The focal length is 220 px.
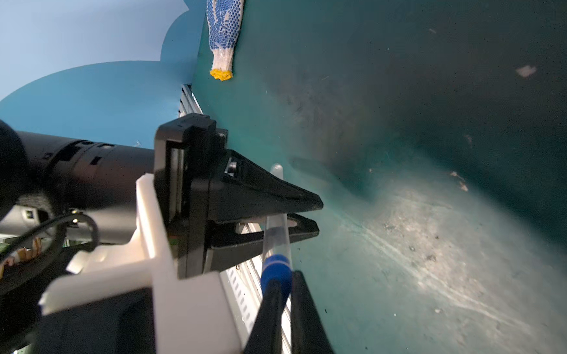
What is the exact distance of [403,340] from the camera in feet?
0.546

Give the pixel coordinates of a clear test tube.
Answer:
[277, 240]

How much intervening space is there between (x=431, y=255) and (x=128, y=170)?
19.5 centimetres

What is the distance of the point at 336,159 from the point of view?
20.1 cm

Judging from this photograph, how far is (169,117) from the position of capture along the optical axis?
602 mm

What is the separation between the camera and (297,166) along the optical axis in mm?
242

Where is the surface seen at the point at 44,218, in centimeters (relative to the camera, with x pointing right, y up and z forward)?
(-13.0, -2.1, 11.9)

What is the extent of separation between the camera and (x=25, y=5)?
35.0 cm

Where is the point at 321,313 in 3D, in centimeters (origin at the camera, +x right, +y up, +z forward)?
(3.8, -12.6, 22.7)

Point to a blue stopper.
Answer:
[275,267]

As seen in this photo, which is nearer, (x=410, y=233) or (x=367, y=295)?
(x=410, y=233)

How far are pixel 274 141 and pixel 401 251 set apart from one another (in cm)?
17.2

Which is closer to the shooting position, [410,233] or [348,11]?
[410,233]

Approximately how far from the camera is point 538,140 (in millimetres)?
109

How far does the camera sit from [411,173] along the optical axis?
0.506 ft

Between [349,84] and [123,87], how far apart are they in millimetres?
553

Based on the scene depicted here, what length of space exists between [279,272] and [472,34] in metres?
0.162

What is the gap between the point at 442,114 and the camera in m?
0.137

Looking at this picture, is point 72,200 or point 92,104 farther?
point 92,104
